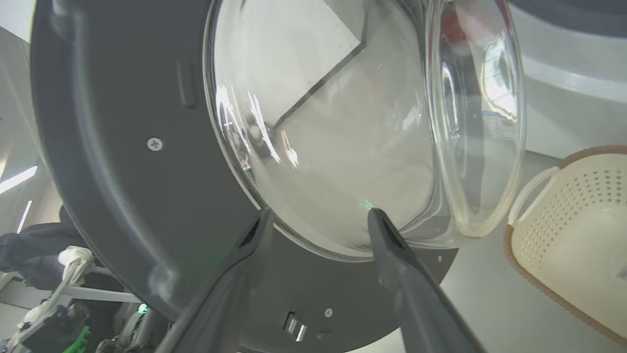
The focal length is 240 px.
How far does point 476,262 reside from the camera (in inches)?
21.87

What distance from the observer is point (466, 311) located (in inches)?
20.23

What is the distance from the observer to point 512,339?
0.43m

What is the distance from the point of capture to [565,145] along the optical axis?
43.9 cm

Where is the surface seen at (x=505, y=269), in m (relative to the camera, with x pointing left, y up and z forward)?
(-0.416, -0.159, 0.505)

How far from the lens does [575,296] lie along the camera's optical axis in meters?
0.30

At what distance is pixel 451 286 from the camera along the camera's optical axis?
56.3cm

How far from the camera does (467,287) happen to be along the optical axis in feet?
1.78

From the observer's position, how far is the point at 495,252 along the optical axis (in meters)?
0.54

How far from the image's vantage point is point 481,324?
0.48m
